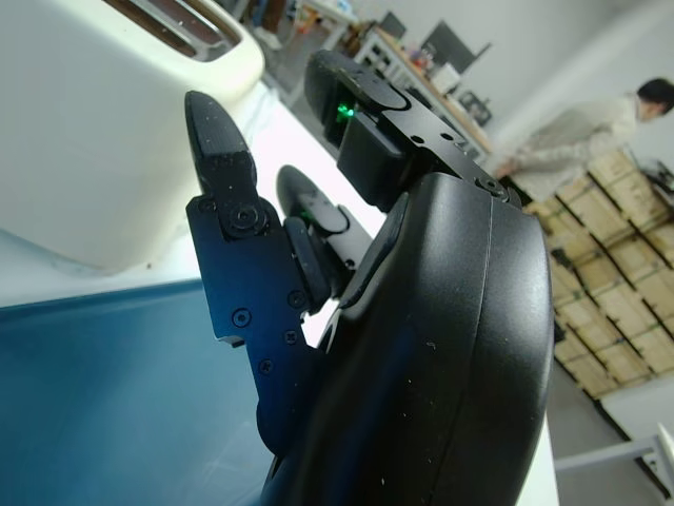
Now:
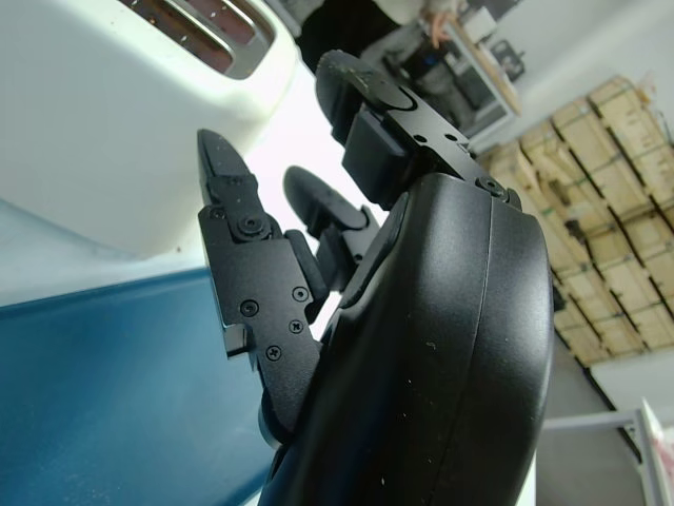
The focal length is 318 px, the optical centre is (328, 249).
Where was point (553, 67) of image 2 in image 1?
[517, 111]
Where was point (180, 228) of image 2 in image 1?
[147, 233]
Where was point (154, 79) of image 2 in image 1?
[109, 53]
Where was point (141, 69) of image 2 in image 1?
[97, 42]
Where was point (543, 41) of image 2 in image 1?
[506, 89]
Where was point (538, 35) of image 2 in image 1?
[500, 84]
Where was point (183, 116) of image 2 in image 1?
[141, 93]
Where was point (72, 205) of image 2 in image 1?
[30, 208]
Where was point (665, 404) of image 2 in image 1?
out of view
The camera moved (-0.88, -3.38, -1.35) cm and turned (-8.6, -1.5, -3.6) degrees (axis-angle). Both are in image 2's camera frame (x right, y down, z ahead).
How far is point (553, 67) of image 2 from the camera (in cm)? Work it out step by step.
Match in image 1: (517, 111)
Lens distortion: small
Without the rotation = (517, 111) rotated by (8.6, 1.5, 3.6) degrees = (555, 61)
Shift in y = 61 - 67 = -6 px, too small to triangulate
Depth by eye ≈ 284.2 cm
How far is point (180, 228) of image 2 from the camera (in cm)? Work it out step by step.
Match in image 1: (147, 233)
Lens distortion: small
Without the rotation = (147, 233) rotated by (8.6, 1.5, 3.6) degrees = (157, 174)
Shift in y = 174 - 228 = -54 px
Pixels from centre = 174 - 249 = -75 px
Depth = (focal length × move down - pixels from centre × move ahead) / shift = (318 × (-3.38) - (-75) × (-1.35)) / (-54) = (-1074.84 - 101.25) / (-54) = -1176.09 / (-54) = 21.8 cm
